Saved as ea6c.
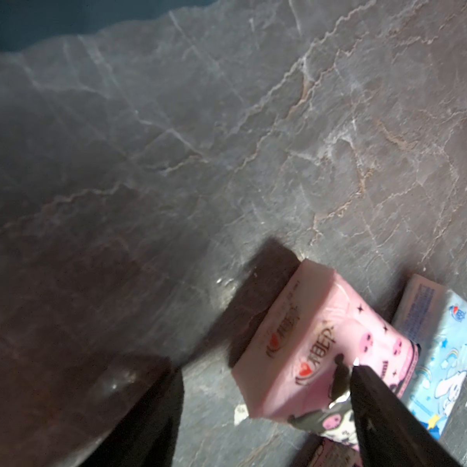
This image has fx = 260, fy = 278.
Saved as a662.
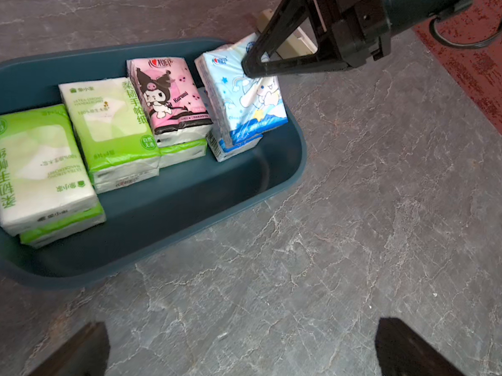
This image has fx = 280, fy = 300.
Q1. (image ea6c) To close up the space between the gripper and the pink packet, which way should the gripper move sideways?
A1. Right.

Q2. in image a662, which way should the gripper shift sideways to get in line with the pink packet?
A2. Left.

